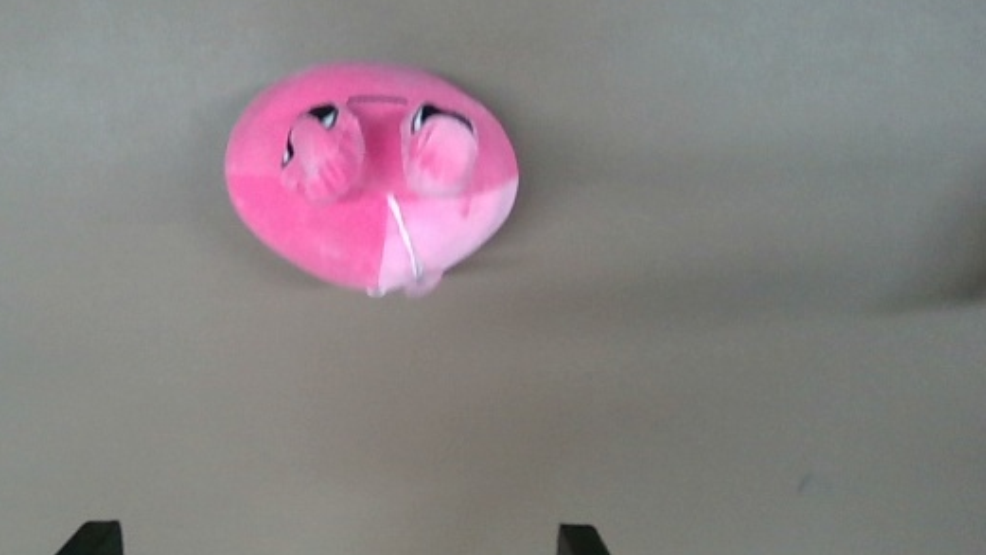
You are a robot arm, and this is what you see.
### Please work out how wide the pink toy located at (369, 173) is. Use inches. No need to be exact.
7 inches

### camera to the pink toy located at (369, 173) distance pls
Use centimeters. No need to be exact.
41 centimeters, roughly.

